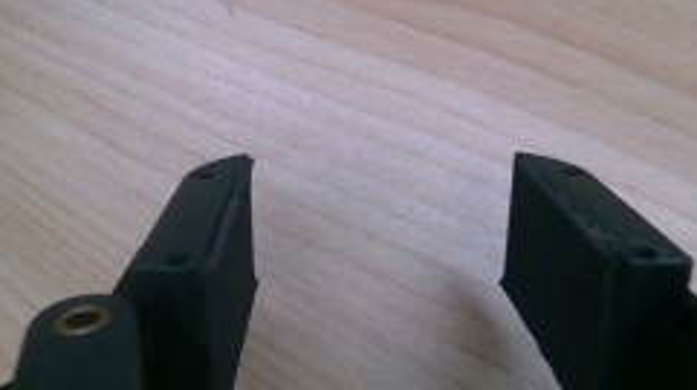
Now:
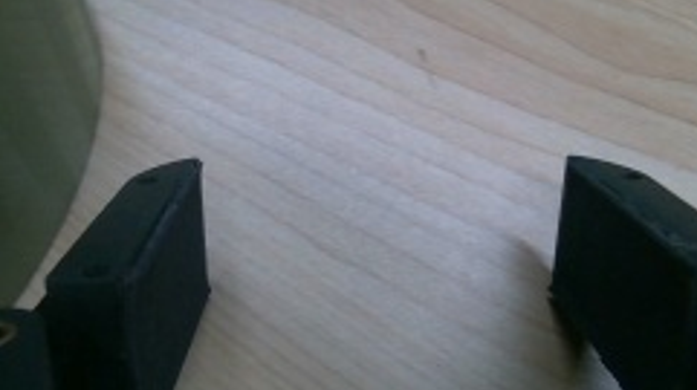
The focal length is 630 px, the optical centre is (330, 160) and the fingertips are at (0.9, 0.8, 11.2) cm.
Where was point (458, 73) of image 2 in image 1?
[253, 4]
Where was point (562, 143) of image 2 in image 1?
[337, 58]
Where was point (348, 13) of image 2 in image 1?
out of view
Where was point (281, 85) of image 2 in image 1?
[100, 20]
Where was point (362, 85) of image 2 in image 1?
[170, 17]
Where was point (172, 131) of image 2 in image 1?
[3, 62]
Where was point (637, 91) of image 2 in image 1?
[406, 13]
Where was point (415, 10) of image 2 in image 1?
out of view
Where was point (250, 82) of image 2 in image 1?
[74, 18]
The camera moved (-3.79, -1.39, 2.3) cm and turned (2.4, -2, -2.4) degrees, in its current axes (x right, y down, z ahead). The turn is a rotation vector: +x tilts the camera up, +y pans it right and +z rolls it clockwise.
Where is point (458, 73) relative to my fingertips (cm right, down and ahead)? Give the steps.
Match in image 1: (253, 4)
Lens distortion: small
Corrected for the turn = (253, 4) rotated by (-2.4, 2, 2.4) degrees = (282, 30)
Parallax in x = 282 - 458 = -176 px
Pixels from centre = 282 - 330 = -48 px
Depth = (focal length × move right - pixels from centre × move ahead) / parallax = (630 × (-3.79) - (-48) × 2.3) / (-176) = (-2387.7 - (-110.4)) / (-176) = -2277.3 / (-176) = 12.9 cm
Right of the camera = (x - centre x) × depth / focal length = (458 - 330) × 12.9 / 630 = 2.6 cm
Down from the camera = (y - centre y) × depth / focal length = (73 - 160) × 12.9 / 630 = -1.8 cm
From the fingertips = (right, down, depth) - fingertips = (2.6, -1.8, 12.9) - (0.9, 0.8, 11.2) = (1.7, -2.6, 1.7) cm
Would the fingertips close on that exact spot? no
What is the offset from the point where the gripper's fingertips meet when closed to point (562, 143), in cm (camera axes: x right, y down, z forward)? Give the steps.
Match in image 1: (337, 58)
Lens distortion: small
Corrected for the turn = (337, 58) rotated by (-2.4, 2, 2.4) degrees = (363, 86)
Parallax in x = 363 - 562 = -199 px
Pixels from centre = 363 - 330 = 33 px
Depth = (focal length × move right - pixels from centre × move ahead) / parallax = (630 × (-3.79) - 33 × 2.3) / (-199) = (-2387.7 - 75.9) / (-199) = -2463.6 / (-199) = 12.4 cm
Right of the camera = (x - centre x) × depth / focal length = (562 - 330) × 12.4 / 630 = 4.6 cm
Down from the camera = (y - centre y) × depth / focal length = (143 - 160) × 12.4 / 630 = -0.3 cm
From the fingertips = (right, down, depth) - fingertips = (4.6, -0.3, 12.4) - (0.9, 0.8, 11.2) = (3.7, -1.1, 1.2) cm
Would the fingertips close on that exact spot? maybe
